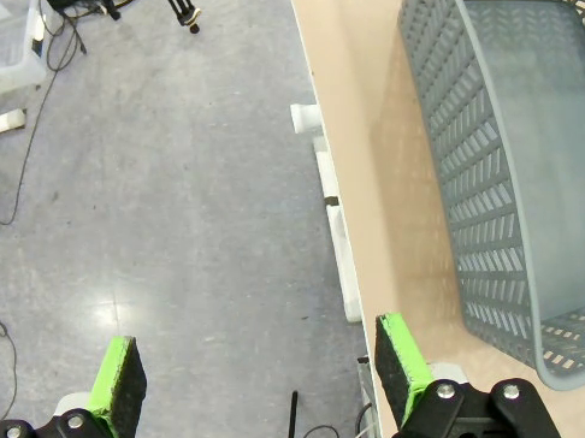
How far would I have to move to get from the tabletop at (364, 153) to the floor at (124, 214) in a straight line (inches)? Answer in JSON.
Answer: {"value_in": 41.1}
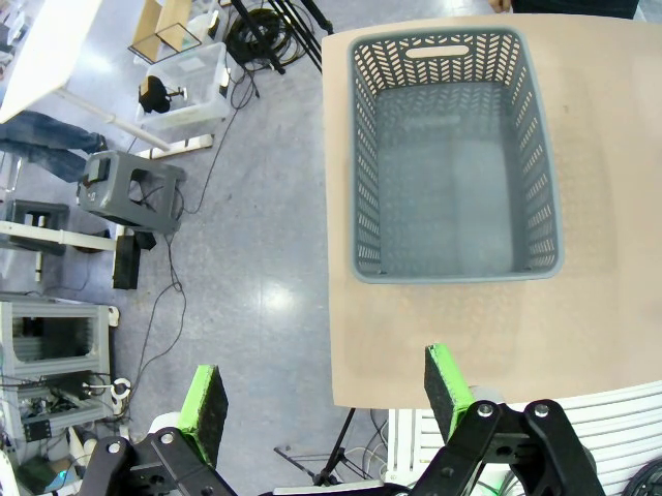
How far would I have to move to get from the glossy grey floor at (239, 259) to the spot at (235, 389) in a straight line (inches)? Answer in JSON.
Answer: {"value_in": 22.4}
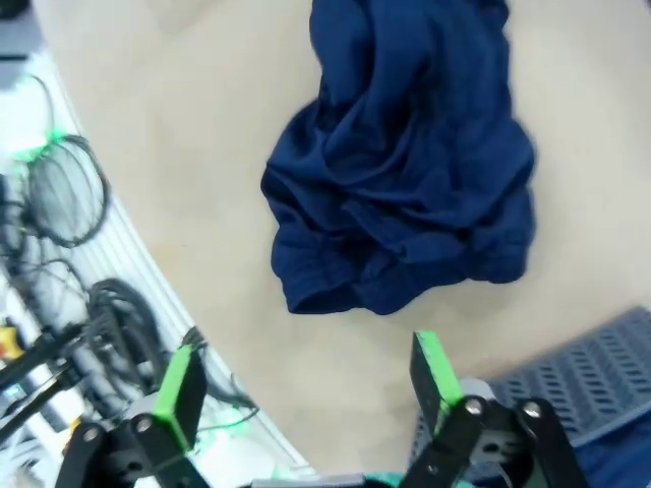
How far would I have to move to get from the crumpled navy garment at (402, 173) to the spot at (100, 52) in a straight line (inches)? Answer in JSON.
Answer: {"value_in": 14.7}
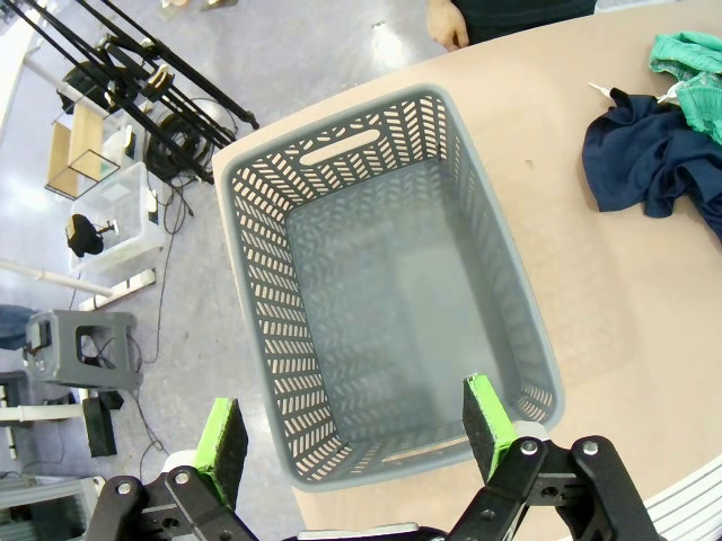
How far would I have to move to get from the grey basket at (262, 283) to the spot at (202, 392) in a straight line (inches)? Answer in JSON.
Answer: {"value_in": 49.9}
